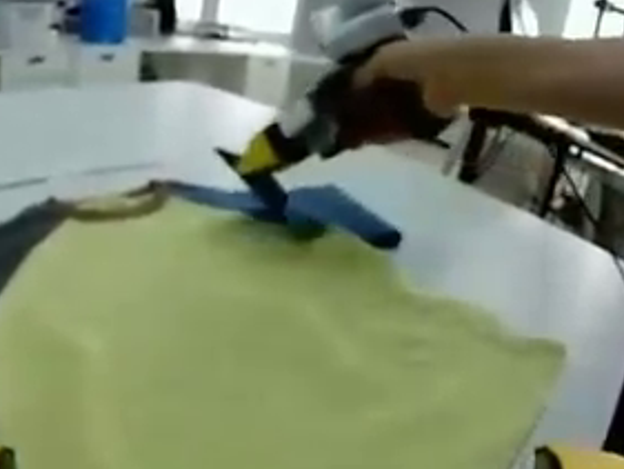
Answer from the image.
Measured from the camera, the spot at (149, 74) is 3.465 m away.
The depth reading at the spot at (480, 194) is 0.751 m.
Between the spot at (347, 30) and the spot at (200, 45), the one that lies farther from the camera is the spot at (200, 45).
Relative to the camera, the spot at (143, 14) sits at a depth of 3.399 m.
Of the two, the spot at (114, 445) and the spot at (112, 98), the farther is the spot at (112, 98).
